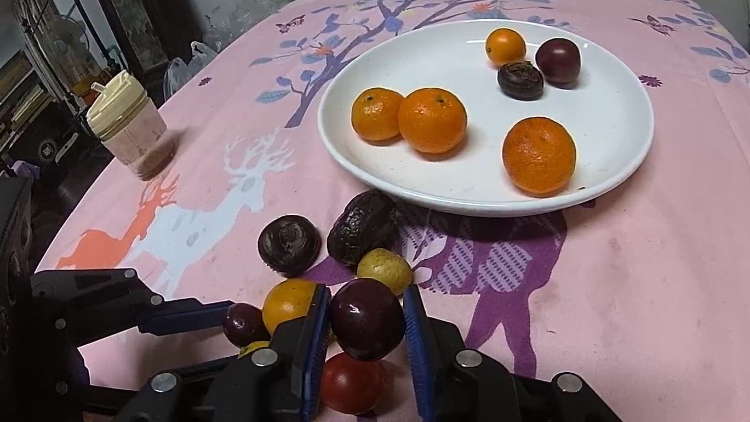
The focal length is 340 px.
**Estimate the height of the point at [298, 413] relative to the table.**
89 millimetres

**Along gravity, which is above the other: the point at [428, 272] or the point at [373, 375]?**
the point at [373, 375]

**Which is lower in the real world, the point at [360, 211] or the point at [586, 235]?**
the point at [586, 235]

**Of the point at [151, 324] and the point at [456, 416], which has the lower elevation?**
the point at [151, 324]

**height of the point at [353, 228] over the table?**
32 millimetres

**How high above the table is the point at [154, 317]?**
46 millimetres

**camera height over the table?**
159 millimetres

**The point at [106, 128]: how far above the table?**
84 millimetres

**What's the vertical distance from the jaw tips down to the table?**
41 millimetres

